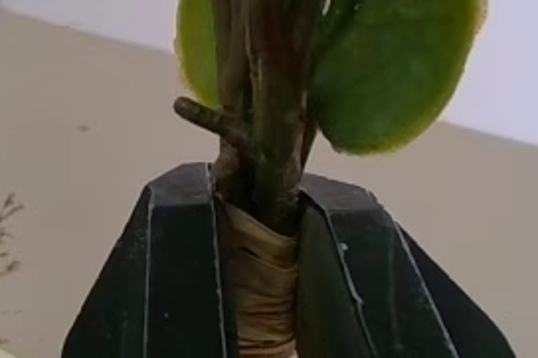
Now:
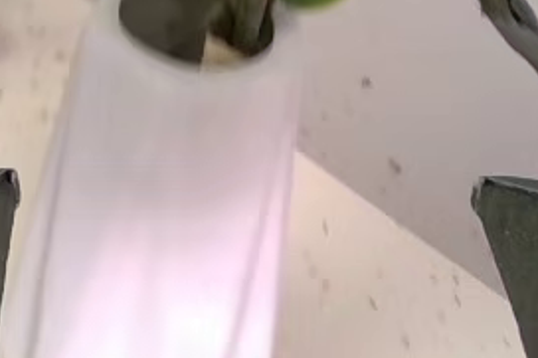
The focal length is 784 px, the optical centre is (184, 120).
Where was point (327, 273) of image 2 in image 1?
out of view
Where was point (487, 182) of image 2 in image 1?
on the gripper
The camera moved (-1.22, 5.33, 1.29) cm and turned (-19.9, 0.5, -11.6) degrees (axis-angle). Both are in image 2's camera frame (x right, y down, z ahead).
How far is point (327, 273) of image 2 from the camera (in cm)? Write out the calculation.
In image 1: out of view, so can't triangulate
Depth ≈ 30.0 cm
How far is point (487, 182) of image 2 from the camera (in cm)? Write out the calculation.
In image 1: it moves with the camera, so can't triangulate
Depth ≈ 10.7 cm
